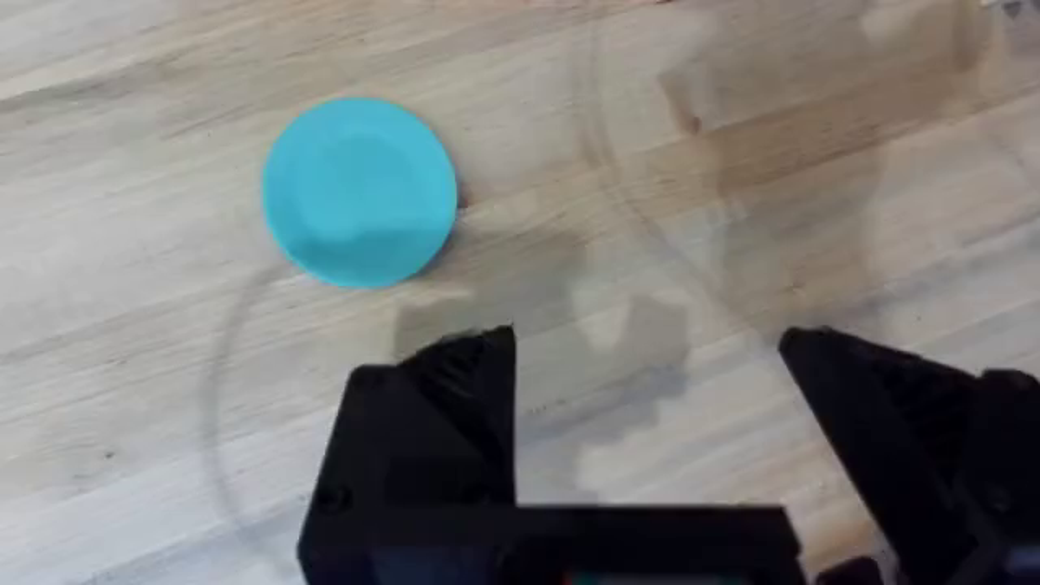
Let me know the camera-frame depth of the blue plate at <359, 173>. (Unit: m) 0.362
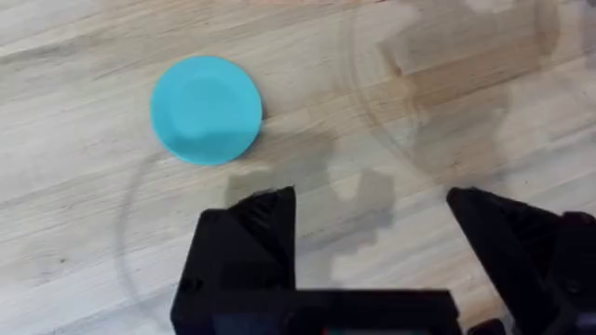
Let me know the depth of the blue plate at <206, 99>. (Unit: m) 0.362
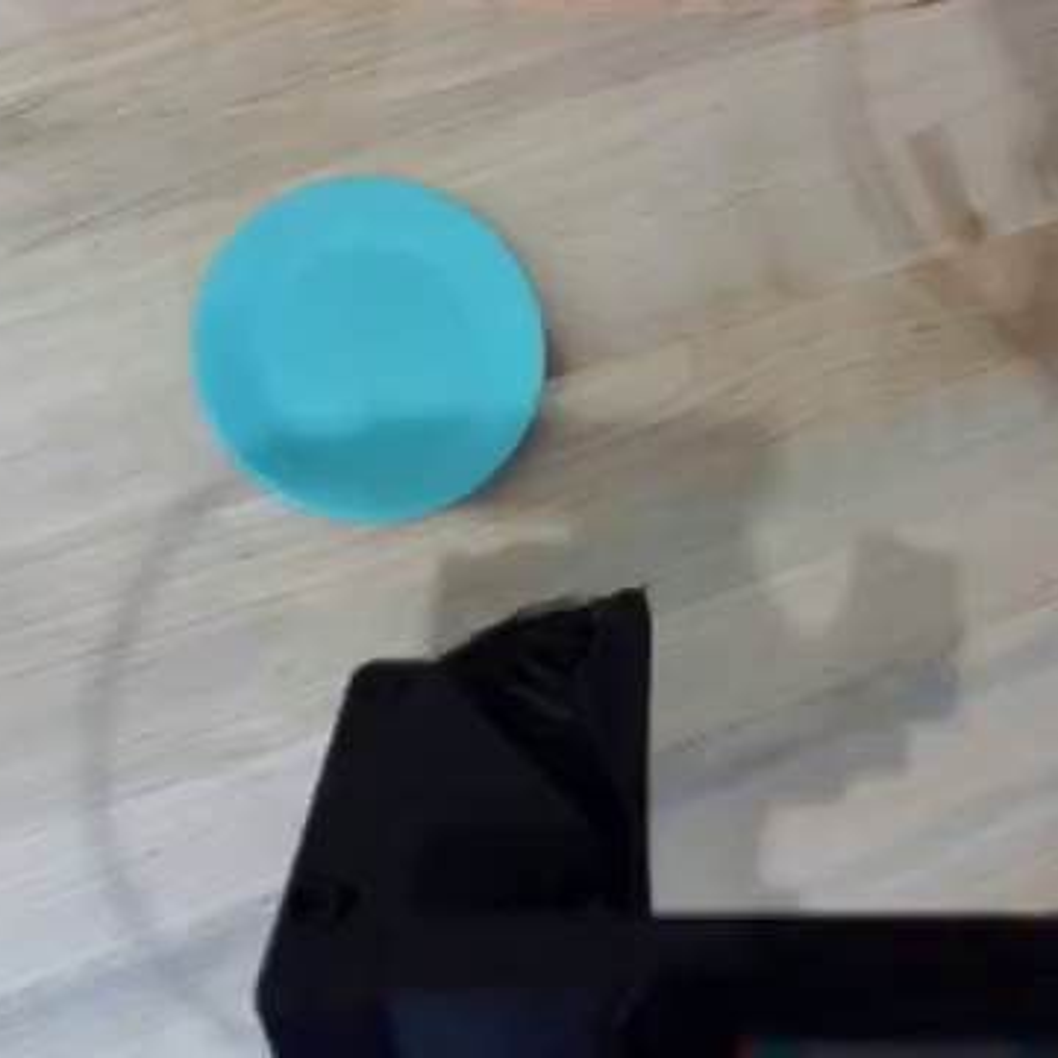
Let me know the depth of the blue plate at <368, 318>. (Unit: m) 0.363
